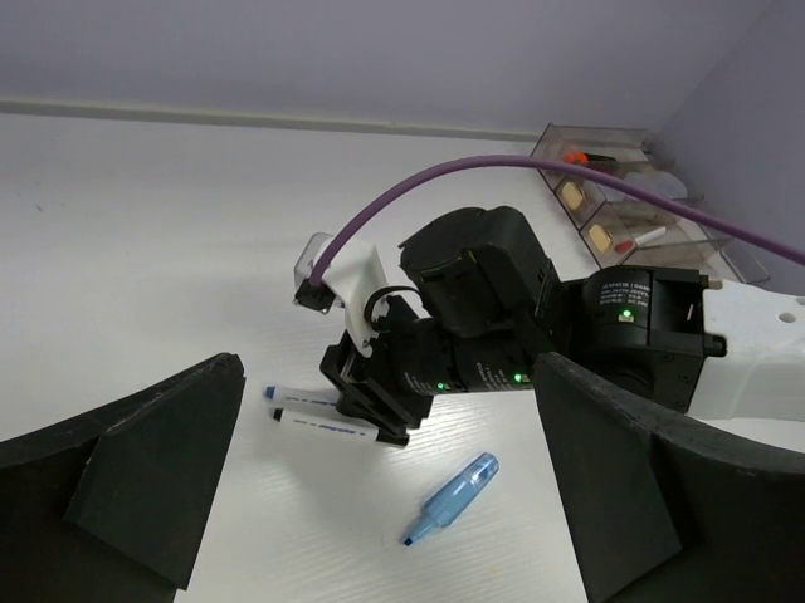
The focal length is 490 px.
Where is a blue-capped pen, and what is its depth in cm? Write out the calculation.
Pixel: (445, 505)
Edges: (439, 490), (461, 512)
Apparent span = sqrt((461 - 439)^2 + (512 - 490)^2) = 31 px
Physical span ≈ 2.5 cm
Distance = focal length * physical span / apparent span = 490 * 2.5 / 31 = 39.5 cm
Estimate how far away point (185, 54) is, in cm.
55.7
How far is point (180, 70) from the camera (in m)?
0.571
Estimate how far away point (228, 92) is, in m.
0.614
